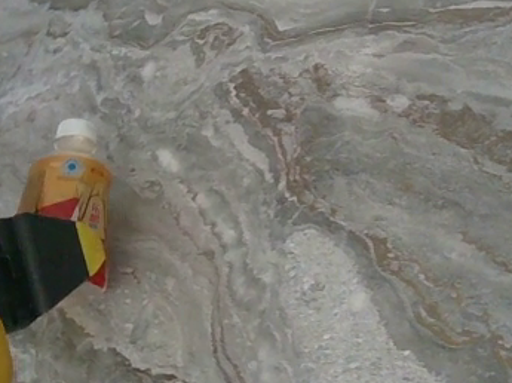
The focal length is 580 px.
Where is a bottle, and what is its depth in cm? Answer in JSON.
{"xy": [69, 184], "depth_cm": 40.9}
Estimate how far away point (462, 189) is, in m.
0.340
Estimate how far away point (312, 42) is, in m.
0.459
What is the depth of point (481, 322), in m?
0.297
